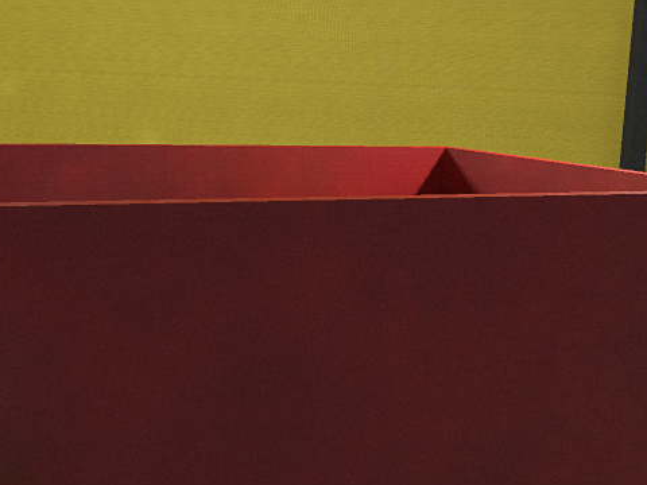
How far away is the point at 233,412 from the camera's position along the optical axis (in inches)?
16.72

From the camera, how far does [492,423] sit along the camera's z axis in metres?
0.487

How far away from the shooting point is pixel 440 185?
0.804 m

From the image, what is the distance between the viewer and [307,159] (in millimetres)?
749

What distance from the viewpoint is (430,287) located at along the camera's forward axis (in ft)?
1.509

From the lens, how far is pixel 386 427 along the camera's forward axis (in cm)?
46.0

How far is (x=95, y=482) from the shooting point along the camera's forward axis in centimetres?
40.2

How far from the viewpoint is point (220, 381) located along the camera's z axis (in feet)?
1.378
